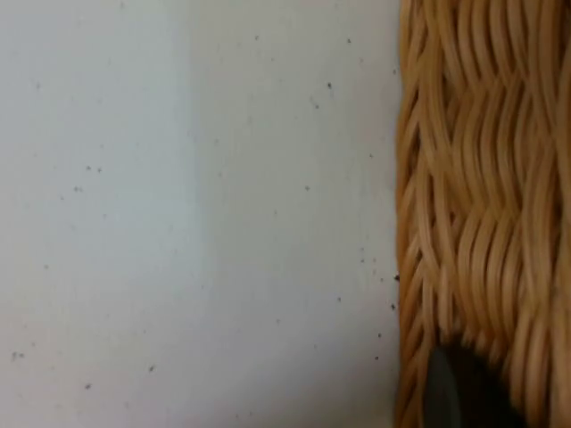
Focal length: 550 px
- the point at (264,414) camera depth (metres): 0.113
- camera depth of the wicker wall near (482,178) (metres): 0.102
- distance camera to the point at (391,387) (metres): 0.119
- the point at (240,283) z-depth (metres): 0.113
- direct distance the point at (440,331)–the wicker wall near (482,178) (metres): 0.033
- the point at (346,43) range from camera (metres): 0.115
